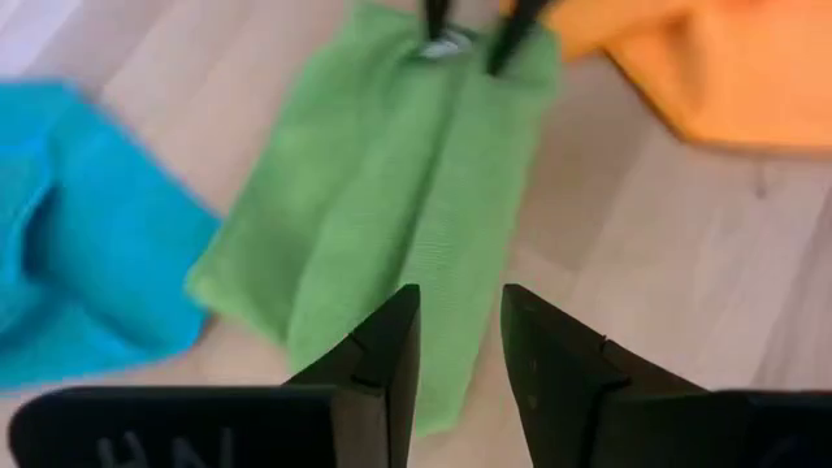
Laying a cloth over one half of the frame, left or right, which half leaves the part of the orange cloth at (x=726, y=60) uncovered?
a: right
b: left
b
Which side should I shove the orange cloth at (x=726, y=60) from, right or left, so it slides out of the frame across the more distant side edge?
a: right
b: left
a
